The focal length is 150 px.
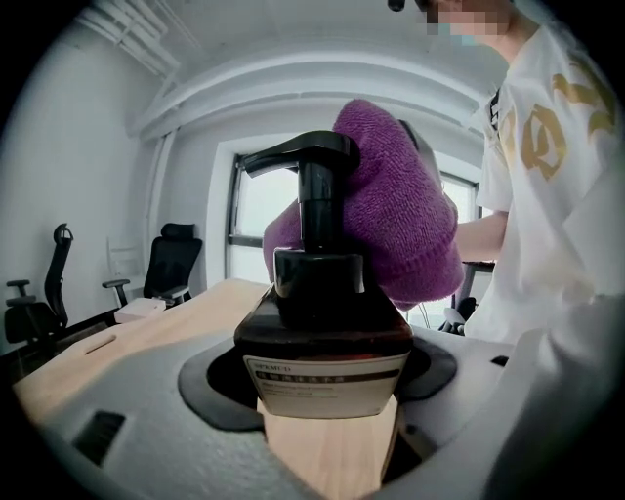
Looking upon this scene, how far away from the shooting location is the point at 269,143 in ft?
3.546

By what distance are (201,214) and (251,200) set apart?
1.604ft

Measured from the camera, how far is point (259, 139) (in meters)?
1.009

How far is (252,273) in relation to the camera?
143.8cm

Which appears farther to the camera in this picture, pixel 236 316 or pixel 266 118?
pixel 266 118

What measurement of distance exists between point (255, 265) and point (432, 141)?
1901 mm

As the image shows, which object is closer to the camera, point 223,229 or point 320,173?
point 320,173

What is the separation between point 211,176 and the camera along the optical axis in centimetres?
104.0

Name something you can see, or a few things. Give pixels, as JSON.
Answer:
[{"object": "pale printed label", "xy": [326, 384]}, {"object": "purple terry cloth", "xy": [399, 214]}]

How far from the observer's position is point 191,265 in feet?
3.207

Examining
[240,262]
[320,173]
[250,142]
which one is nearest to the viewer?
[320,173]

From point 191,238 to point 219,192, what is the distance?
0.483m

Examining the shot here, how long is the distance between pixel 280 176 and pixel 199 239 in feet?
3.082

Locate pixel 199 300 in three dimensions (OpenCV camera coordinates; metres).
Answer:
(-0.463, 0.193, 0.469)

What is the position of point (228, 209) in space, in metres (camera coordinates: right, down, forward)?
(-0.902, -0.415, 1.310)

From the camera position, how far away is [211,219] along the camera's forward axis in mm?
1133

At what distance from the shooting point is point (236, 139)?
984mm

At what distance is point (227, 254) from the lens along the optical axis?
136.9 centimetres
